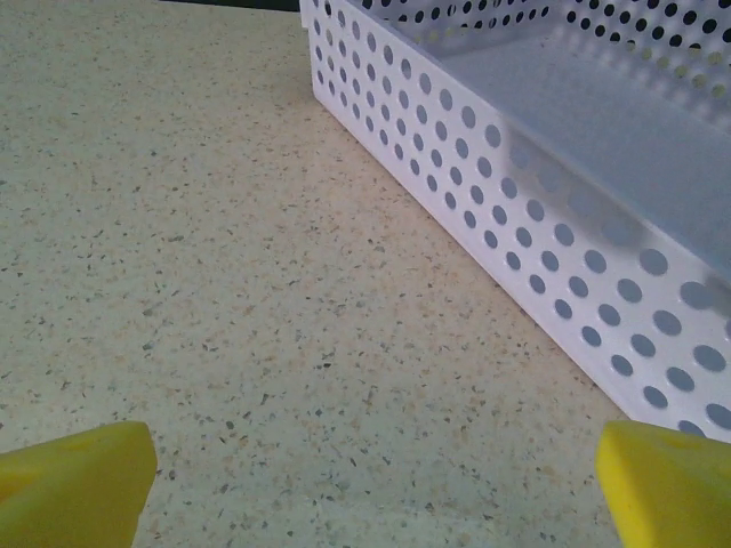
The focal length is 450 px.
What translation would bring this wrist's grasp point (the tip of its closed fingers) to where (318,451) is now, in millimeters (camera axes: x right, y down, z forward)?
(-19, 28, 68)

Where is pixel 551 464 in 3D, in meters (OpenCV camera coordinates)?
(0.067, 0.068, 0.163)

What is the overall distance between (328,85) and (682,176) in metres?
0.218

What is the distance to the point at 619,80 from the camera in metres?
0.330

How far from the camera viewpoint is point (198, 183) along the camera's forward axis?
9.72 inches

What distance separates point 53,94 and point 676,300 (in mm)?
364

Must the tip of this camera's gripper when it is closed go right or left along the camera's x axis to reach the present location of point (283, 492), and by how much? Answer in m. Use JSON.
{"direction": "left", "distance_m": 0.030}

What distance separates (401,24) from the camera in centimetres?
30.6

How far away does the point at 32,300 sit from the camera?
0.194 meters

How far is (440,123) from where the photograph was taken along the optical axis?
0.617ft

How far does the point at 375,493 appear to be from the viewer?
0.503 ft

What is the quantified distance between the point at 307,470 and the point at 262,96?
24.9 centimetres

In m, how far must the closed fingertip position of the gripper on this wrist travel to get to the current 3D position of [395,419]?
0.080

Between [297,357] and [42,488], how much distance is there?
4.74 inches

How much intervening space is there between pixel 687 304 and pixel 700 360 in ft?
0.061

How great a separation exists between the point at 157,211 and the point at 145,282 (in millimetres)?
47

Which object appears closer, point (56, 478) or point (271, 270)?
point (56, 478)

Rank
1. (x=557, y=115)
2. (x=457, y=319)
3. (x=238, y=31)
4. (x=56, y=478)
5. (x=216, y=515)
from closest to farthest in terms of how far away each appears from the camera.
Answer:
(x=56, y=478)
(x=216, y=515)
(x=457, y=319)
(x=557, y=115)
(x=238, y=31)

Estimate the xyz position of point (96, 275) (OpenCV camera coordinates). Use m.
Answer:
(-0.125, -0.001, 0.204)

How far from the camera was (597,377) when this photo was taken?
172 mm

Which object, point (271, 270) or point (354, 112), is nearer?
point (271, 270)

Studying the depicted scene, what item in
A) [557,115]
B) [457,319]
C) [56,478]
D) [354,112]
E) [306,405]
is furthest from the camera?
[557,115]

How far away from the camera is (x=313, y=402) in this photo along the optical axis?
0.566 ft

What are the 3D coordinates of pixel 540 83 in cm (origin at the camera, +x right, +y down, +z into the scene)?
(12.6, -14.1, 32.2)

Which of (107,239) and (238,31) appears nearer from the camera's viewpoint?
(107,239)

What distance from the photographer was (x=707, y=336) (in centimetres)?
12.5

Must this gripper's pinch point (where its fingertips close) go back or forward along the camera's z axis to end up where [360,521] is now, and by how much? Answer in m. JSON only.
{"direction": "forward", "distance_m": 0.055}
